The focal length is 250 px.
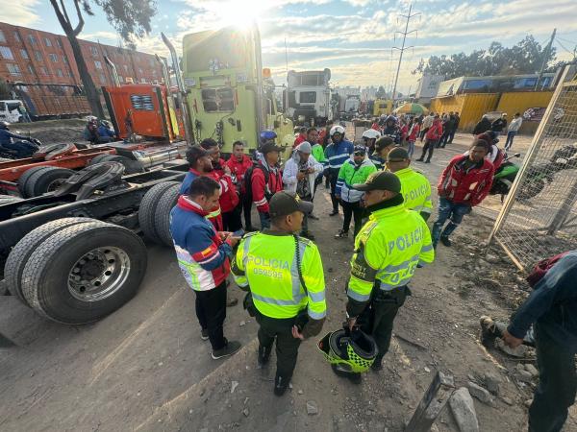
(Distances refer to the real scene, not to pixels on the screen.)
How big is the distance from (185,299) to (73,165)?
5084mm

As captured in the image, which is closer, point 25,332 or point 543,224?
point 25,332

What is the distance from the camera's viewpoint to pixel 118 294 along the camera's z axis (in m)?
3.16

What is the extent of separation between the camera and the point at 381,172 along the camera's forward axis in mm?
1861

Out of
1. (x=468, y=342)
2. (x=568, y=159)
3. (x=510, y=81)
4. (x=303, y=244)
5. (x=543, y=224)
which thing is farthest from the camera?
(x=510, y=81)

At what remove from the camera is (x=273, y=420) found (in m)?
2.08

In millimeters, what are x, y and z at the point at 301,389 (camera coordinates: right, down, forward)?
(120, 1599, 2301)

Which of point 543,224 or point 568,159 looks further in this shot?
point 543,224

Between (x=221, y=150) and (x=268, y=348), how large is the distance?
587 centimetres

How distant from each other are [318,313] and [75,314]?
2828 millimetres

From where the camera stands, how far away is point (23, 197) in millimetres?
4914

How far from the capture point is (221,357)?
2605mm

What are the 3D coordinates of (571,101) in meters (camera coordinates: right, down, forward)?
(3.92, -1.59, 3.45)

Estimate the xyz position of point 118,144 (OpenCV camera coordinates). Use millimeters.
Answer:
(-5601, -2364, 8242)

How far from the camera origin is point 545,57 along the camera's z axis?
30.2 metres

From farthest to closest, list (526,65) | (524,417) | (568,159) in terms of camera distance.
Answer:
(526,65), (568,159), (524,417)

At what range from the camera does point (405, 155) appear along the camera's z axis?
118 inches

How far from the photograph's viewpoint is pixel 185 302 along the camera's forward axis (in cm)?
334

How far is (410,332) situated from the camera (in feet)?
9.48

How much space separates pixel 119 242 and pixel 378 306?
121 inches

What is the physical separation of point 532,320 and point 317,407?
173 centimetres

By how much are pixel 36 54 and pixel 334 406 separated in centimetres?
6545

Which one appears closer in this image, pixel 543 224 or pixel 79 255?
pixel 79 255
